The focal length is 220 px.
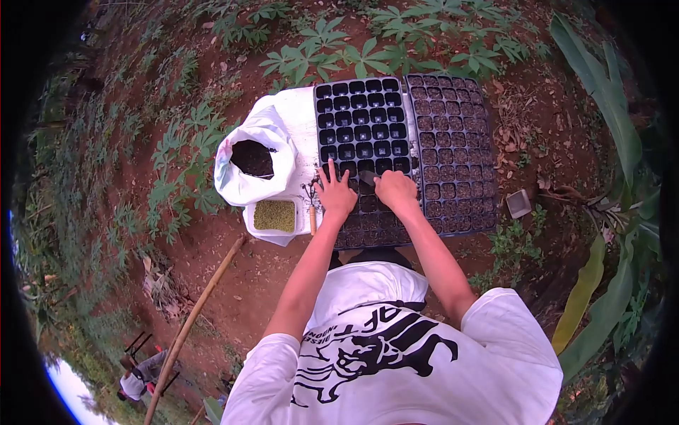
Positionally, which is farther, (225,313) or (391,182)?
(225,313)

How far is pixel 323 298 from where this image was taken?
0.48m

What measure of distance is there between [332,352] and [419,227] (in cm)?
27.9

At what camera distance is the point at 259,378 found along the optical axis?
8.03 inches

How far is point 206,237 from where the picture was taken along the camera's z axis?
1639 mm

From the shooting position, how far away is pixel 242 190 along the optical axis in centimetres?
55.2

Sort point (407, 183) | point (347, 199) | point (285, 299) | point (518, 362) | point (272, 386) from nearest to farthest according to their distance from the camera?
point (518, 362), point (272, 386), point (285, 299), point (407, 183), point (347, 199)

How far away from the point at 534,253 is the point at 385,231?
841 millimetres

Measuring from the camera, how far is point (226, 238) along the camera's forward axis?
162.4cm

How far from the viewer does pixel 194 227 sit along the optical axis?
5.360 ft

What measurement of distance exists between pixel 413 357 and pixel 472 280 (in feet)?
2.60

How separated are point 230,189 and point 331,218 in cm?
31.3

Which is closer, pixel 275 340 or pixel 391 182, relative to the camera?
pixel 275 340

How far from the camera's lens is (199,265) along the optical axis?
5.589ft

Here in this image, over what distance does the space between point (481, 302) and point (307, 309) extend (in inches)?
11.90

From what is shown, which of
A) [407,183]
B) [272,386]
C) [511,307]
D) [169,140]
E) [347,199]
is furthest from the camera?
[169,140]

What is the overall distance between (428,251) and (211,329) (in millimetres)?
2533

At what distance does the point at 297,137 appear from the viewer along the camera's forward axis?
66.7 centimetres

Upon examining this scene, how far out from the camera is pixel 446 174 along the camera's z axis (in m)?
0.59

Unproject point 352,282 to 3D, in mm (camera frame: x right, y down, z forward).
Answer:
(18, 148, 489)

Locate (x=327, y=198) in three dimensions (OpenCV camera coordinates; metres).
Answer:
(-0.042, -0.048, 0.540)

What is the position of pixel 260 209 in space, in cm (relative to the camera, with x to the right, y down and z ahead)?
(-28.0, -3.0, 68.6)

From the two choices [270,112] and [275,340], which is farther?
[270,112]
